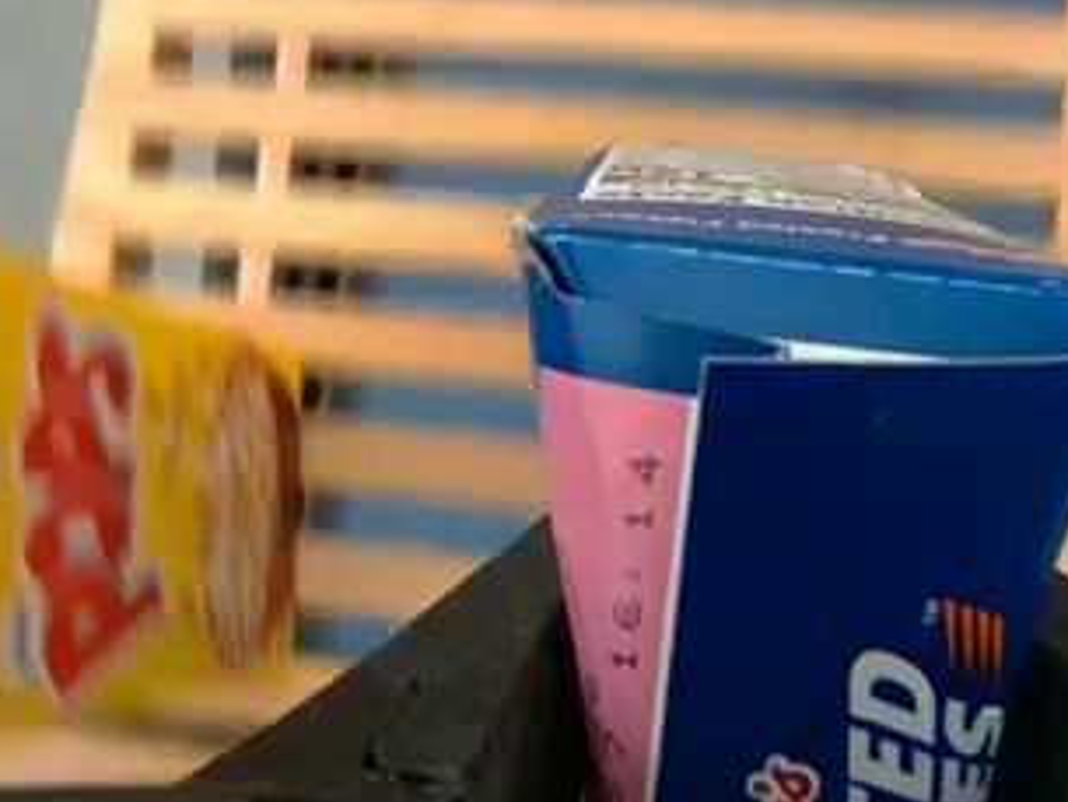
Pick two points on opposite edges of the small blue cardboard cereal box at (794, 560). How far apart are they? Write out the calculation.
True size: about 3.1 cm
Edge pixels: (562, 560), (1055, 560)
Apparent size = 1055 - 562 = 493 px
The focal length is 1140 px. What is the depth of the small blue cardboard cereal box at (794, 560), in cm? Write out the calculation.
Distance from the camera = focal length * true size / apparent size = 1140 * 3.1 / 493 = 7.2 cm
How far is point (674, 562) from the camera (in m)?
0.069
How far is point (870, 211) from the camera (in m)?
0.087
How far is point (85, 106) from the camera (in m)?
0.278
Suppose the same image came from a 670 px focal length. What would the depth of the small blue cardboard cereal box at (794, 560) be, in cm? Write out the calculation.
Distance from the camera = focal length * true size / apparent size = 670 * 3.1 / 493 = 4.2 cm
